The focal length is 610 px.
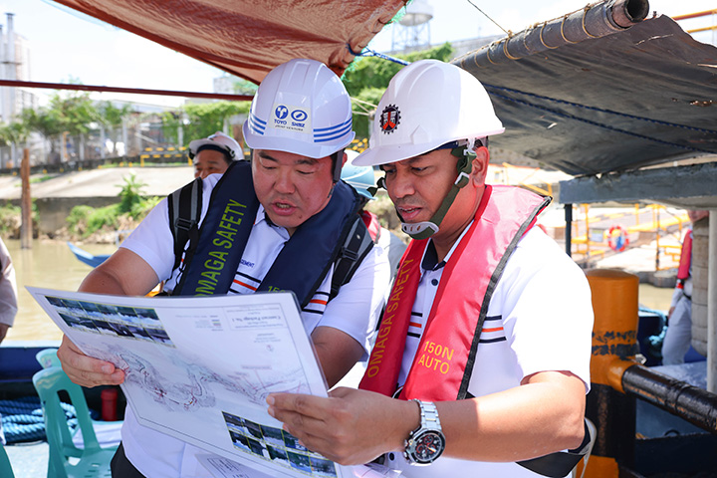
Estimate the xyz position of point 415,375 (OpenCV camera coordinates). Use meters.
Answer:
(0.13, 0.32, 1.44)

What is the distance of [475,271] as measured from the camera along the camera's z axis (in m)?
1.45

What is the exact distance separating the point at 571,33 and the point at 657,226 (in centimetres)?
1720

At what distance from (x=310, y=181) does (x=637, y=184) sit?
263 centimetres

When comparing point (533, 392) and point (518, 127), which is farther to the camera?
point (518, 127)

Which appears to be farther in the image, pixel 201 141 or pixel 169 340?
pixel 201 141

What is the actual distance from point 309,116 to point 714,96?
5.22 feet

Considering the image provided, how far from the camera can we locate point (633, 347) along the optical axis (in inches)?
139

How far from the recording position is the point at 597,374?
3.55m

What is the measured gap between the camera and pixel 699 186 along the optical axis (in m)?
3.01

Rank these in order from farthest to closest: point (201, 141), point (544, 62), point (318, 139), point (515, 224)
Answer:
point (201, 141) → point (544, 62) → point (318, 139) → point (515, 224)

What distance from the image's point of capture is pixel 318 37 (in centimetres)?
284

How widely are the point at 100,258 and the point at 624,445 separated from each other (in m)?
13.2

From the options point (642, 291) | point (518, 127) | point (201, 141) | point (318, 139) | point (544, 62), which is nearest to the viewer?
point (318, 139)

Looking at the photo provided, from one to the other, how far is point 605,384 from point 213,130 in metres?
42.7

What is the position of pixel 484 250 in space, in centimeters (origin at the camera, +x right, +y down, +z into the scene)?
(30, 3, 147)

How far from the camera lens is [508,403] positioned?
3.75ft

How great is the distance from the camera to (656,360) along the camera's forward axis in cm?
684

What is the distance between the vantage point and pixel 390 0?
2262 mm

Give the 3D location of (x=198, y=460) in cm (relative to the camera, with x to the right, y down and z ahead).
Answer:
(-44, 60, 166)

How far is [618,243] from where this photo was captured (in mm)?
18578

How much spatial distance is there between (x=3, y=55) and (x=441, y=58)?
3361 cm
